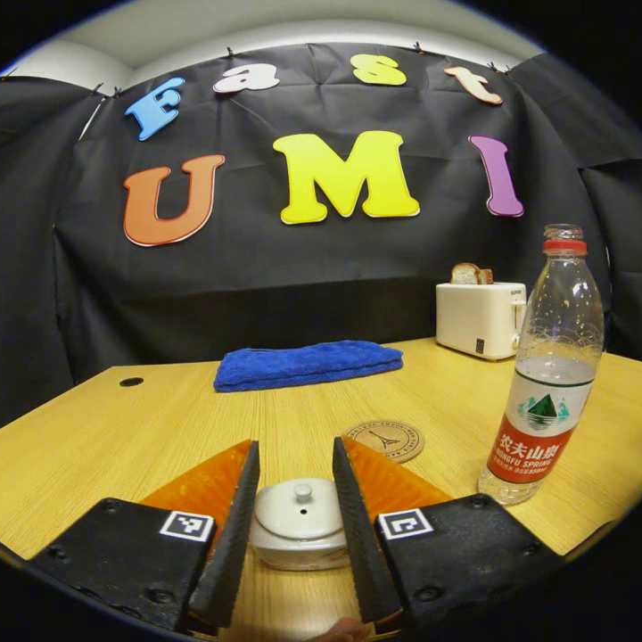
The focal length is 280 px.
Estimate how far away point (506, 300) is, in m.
0.414
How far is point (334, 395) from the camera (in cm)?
42.0
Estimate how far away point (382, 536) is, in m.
0.056
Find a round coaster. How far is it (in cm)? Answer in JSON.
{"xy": [390, 438], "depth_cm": 27.7}
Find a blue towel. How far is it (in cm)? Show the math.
Pixel: (342, 359)
Endpoints: (217, 372), (401, 356)
Apparent span = sqrt((401 - 217)^2 + (372 - 356)^2) = 185 px
True span: about 33.5 cm
Depth = focal length * true span / apparent span = 280 * 33.5 / 185 = 50.7 cm
